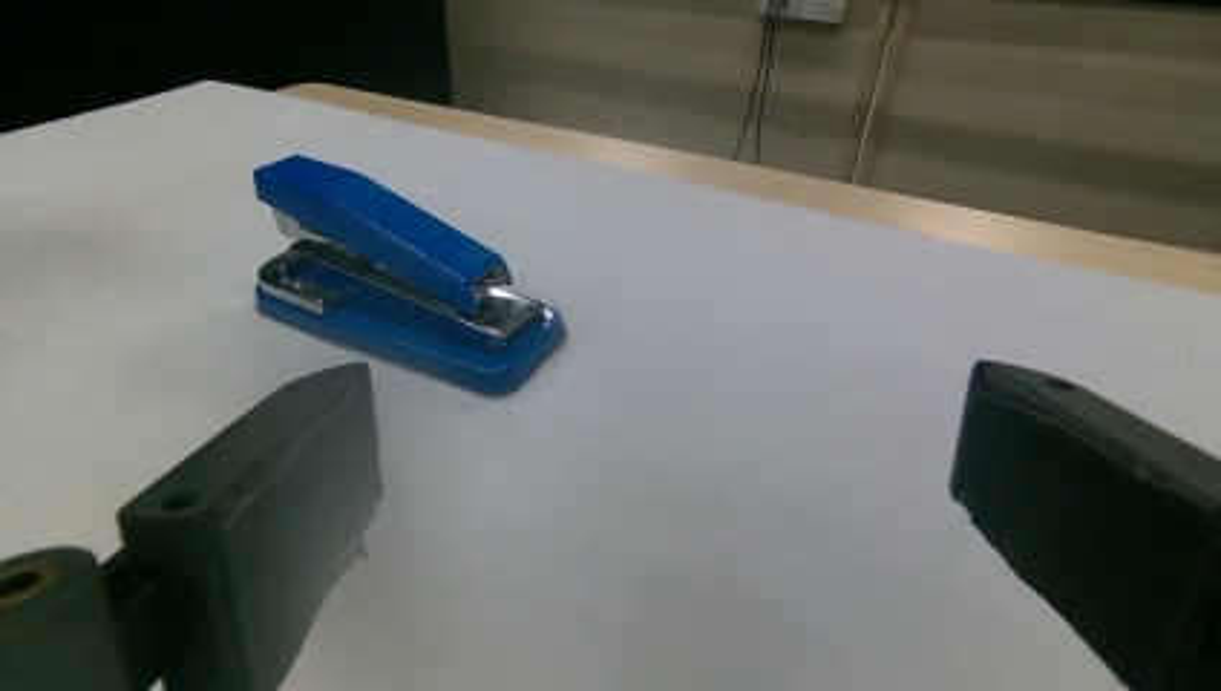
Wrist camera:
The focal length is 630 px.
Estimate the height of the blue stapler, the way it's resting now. 2.2 inches
